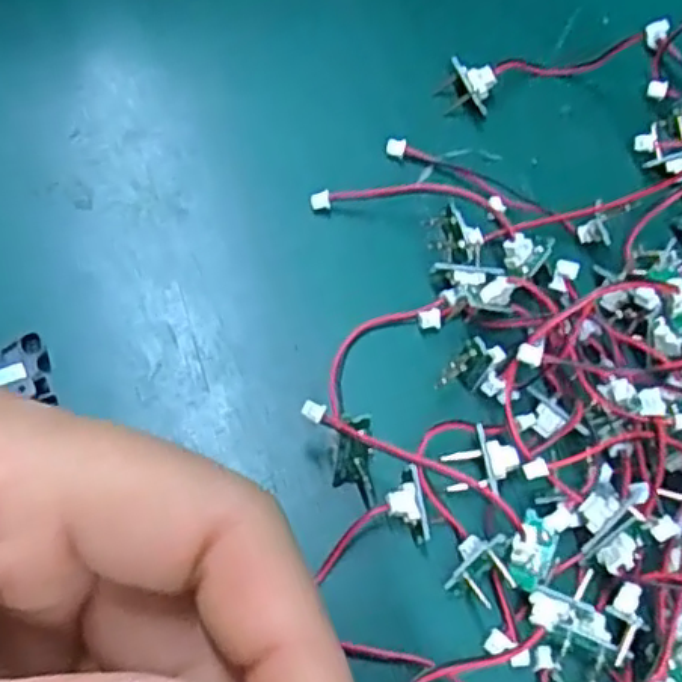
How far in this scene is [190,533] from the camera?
11.0 cm

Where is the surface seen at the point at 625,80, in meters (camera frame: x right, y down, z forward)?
(0.077, -0.070, 0.235)

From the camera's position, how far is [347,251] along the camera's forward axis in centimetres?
21.0

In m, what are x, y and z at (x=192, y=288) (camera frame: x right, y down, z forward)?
(-0.035, -0.012, 0.201)

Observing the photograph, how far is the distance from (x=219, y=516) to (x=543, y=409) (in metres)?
0.10

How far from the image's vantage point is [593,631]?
0.545ft

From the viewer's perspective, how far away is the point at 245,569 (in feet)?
0.36

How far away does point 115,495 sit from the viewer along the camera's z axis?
10.9 centimetres

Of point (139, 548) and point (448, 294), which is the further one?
point (448, 294)

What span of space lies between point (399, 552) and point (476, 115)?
0.388 feet

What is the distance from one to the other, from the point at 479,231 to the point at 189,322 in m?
0.07

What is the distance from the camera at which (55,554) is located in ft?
0.35

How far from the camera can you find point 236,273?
0.669 ft

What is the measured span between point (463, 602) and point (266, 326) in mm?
76

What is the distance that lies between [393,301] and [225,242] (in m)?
0.04

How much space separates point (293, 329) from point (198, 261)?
0.03m

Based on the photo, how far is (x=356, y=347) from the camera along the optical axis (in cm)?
19.7

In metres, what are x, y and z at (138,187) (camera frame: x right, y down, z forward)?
(-0.051, -0.039, 0.212)

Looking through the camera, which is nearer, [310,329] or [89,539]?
[89,539]

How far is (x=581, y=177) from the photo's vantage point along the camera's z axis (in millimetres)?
224

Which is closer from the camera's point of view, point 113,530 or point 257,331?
point 113,530
